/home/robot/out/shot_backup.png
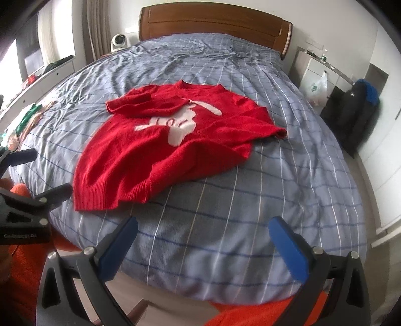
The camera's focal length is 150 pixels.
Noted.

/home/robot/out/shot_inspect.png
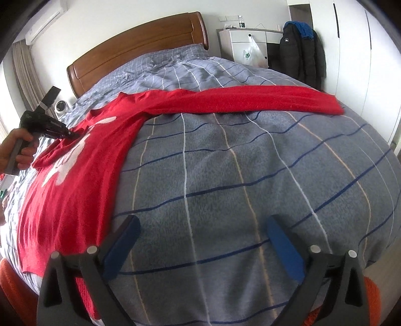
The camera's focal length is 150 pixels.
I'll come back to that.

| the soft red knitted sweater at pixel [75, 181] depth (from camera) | 6.7 in |
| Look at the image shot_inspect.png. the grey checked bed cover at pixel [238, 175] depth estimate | 5.3 in |
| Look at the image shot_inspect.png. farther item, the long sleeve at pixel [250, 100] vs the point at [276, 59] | the point at [276, 59] |
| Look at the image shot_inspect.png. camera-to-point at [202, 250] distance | 4.0 in |
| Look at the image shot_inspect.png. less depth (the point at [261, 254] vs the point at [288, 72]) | the point at [261, 254] |
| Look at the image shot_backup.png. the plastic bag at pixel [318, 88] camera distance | 39.4 in |
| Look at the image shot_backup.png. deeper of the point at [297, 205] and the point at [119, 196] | the point at [297, 205] |
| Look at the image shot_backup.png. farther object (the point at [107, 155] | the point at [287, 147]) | the point at [287, 147] |
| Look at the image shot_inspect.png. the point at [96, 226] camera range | 4.9 in |
